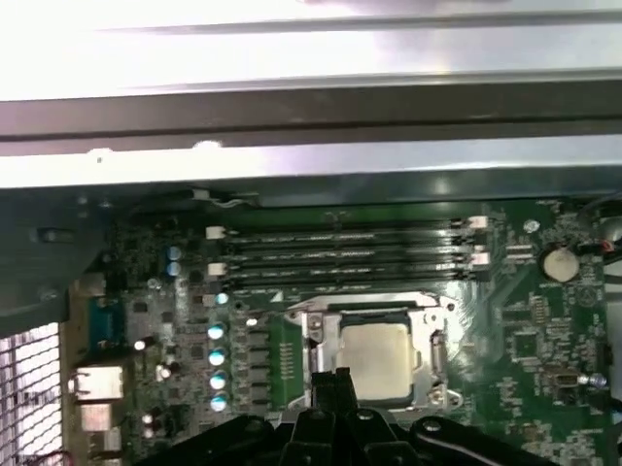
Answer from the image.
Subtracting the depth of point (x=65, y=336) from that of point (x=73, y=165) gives -11.3 cm.
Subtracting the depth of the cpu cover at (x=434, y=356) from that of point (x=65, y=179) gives -14.2 cm.
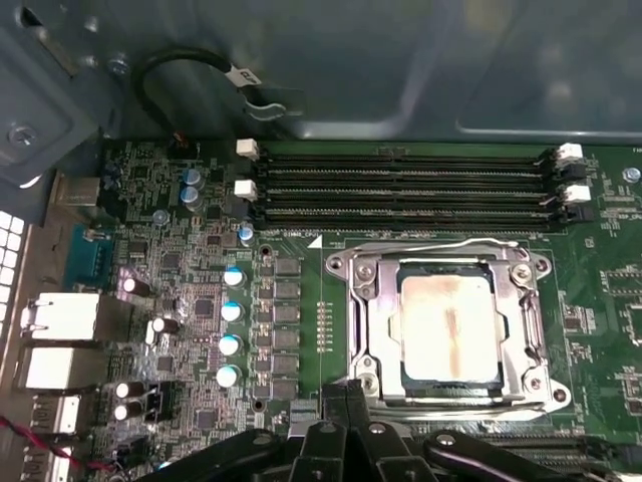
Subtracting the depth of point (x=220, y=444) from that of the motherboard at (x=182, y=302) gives 7.6 cm.
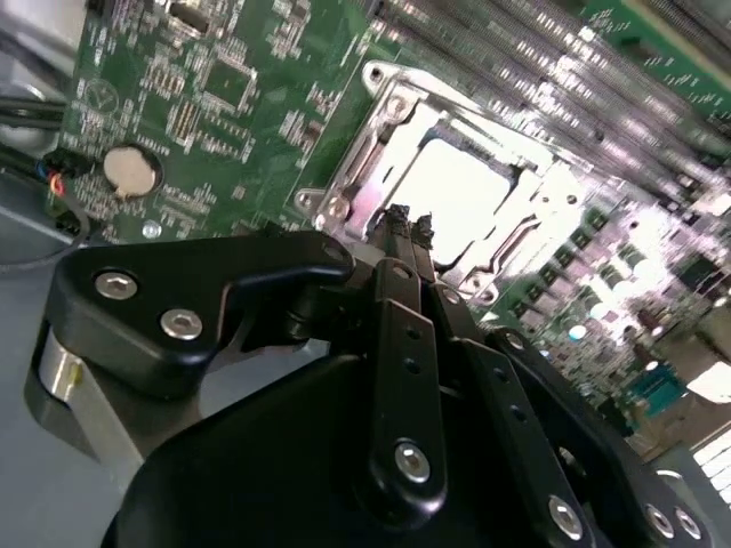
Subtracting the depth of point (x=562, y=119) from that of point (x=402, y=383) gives -9.1 cm.
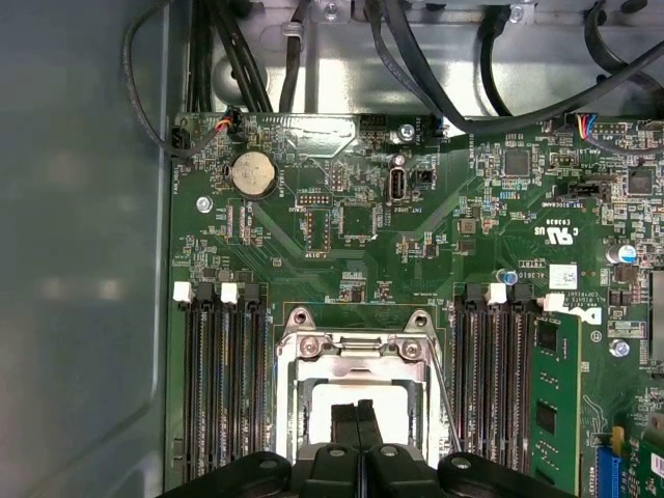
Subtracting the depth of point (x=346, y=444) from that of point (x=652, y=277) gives 7.7 cm.
